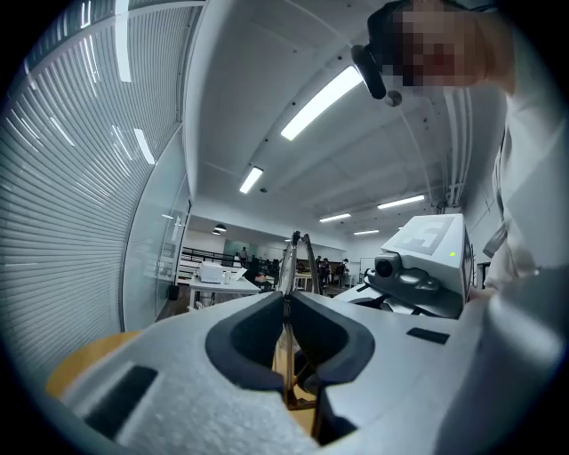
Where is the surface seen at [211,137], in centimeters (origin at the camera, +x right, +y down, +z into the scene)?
(-167.4, -204.3, 250.6)

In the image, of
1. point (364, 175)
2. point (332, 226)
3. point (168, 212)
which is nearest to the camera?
point (168, 212)

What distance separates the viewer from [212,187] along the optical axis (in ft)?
13.430

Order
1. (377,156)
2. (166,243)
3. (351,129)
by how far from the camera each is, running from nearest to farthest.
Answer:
(166,243)
(351,129)
(377,156)

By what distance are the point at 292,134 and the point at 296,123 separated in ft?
0.641

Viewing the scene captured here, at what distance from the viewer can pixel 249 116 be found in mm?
2074

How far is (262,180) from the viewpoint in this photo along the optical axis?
4.368m

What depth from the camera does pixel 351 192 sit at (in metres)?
4.234

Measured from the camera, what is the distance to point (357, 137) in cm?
228.5

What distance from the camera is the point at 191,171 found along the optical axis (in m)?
2.139

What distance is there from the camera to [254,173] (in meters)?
2.632

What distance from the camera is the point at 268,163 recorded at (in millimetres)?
3513

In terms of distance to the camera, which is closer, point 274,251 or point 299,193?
point 299,193

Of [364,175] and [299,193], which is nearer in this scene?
[364,175]

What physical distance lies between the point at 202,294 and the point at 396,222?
8062 millimetres

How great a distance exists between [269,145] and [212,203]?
2.655 metres

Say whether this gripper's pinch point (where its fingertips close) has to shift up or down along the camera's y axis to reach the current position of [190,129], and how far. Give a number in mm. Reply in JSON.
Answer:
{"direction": "up", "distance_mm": 1265}

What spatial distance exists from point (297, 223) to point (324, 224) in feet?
5.015

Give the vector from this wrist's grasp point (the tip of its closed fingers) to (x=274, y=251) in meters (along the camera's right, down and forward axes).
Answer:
(-0.428, 0.974, 5.365)

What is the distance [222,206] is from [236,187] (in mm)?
815

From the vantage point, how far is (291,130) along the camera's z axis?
1.586 meters

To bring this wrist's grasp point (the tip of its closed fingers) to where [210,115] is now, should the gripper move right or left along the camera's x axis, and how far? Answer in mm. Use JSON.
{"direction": "left", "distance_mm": 1450}

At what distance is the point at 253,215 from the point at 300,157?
261.6 centimetres

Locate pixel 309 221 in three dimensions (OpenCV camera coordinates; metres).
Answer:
(1.136, -0.207, 5.903)

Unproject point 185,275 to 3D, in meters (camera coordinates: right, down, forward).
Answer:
(-3.119, 1.540, 3.522)

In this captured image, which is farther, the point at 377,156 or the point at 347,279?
the point at 347,279

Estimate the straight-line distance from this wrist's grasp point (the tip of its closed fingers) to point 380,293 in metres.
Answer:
0.090
